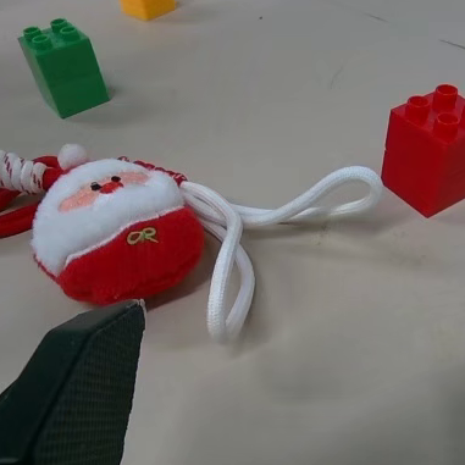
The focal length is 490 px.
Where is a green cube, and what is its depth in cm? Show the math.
Pixel: (59, 51)
Edge pixels: (34, 77), (94, 53)
Size in pixels = √((94 - 34)² + (77 - 53)²) = 65 px
Actual size ≈ 3.6 cm
Depth = focal length × actual size / size in pixels = 490 × 3.6 / 65 = 27.1 cm
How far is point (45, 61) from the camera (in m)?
0.248
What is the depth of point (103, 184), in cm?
16.3
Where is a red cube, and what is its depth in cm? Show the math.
Pixel: (441, 133)
Edge pixels: (415, 207), (455, 88)
Size in pixels = √((455 - 415)² + (207 - 88)²) = 126 px
Actual size ≈ 4.7 cm
Depth = focal length × actual size / size in pixels = 490 × 4.7 / 126 = 18.3 cm
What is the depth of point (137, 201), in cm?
15.7
